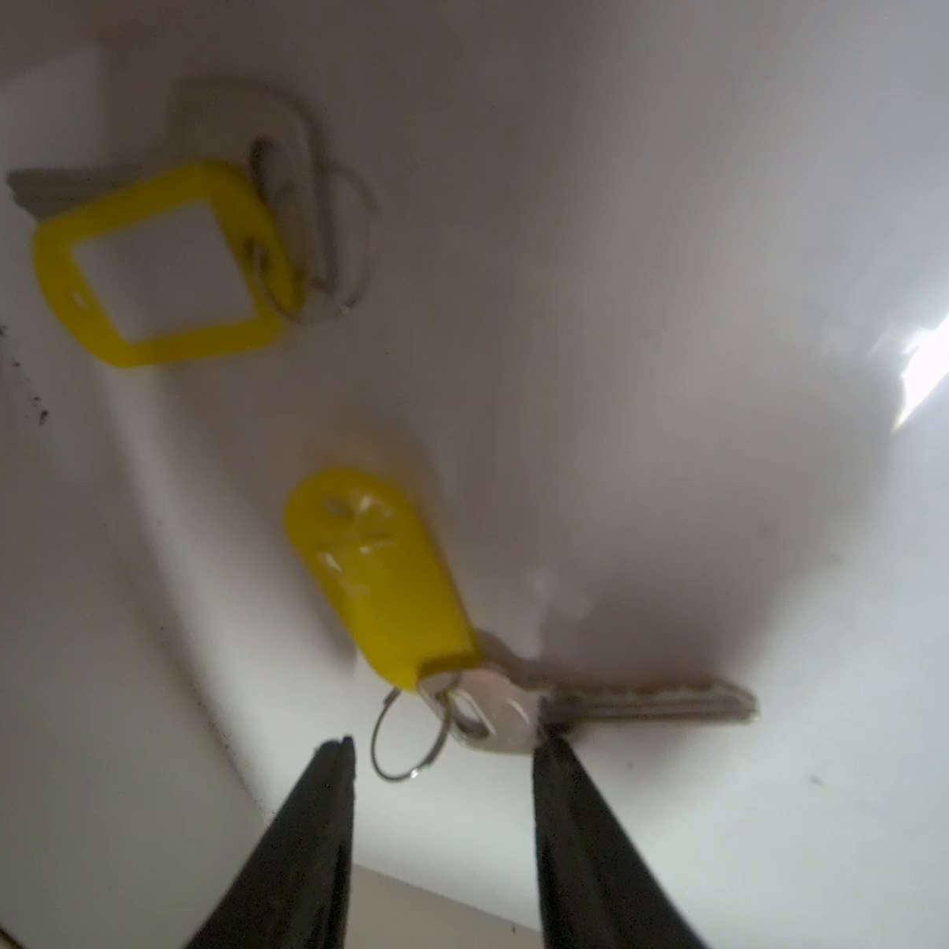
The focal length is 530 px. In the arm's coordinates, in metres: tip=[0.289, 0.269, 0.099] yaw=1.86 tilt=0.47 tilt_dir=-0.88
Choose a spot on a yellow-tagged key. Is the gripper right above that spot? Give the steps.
Yellow-tagged key: pixel (361, 538)
Spot straight below the gripper: (458, 727)
Offset right in the image ≈ -0.018 m
Offset up in the image ≈ 0.039 m
Image right, in the arm's axes = (cos(yaw), sin(yaw)) = (cos(1.86), sin(1.86)) = (-0.285, 0.958)
Image up, in the arm's axes = (-sin(yaw), cos(yaw)) = (-0.958, -0.285)
Move = offset right × image right + offset up × image up = -0.018 × (-0.285, 0.958) + 0.039 × (-0.958, -0.285) = (-0.032, -0.028) m
Target = tip + move = (0.289, 0.269) + (-0.032, -0.028) = (0.257, 0.241) m
Distance to move = √((-0.032)² + (-0.028)²) = 0.043 m
Lined up (within 0.02 m)? 0.043 ≥ 0.02, so no
